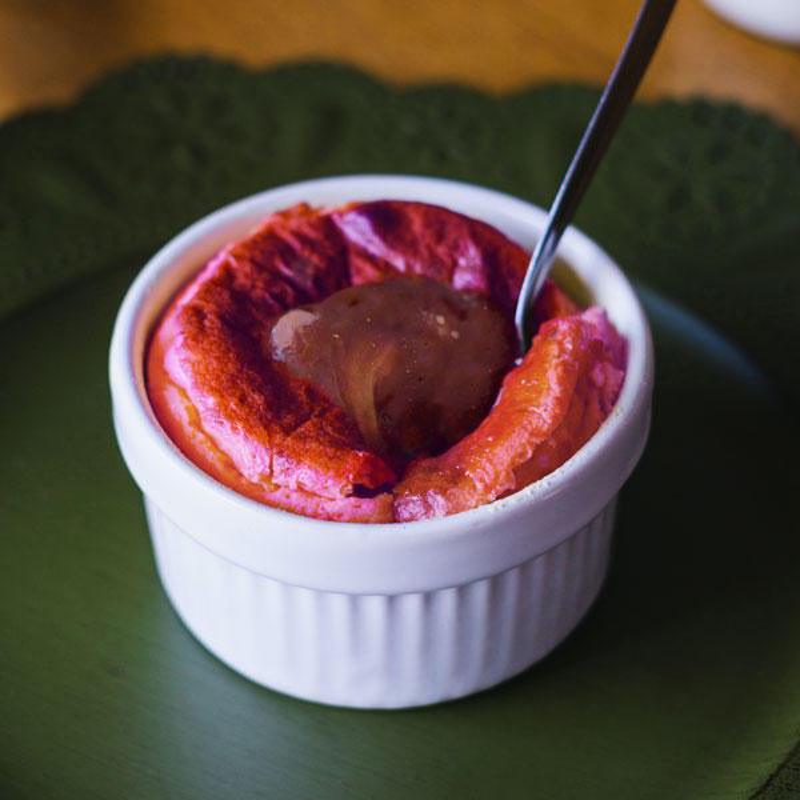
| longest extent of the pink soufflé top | 0.080 metres |
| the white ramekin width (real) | 0.090 metres |
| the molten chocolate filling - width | 0.040 metres |
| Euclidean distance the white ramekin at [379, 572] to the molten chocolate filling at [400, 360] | 0.038 metres |
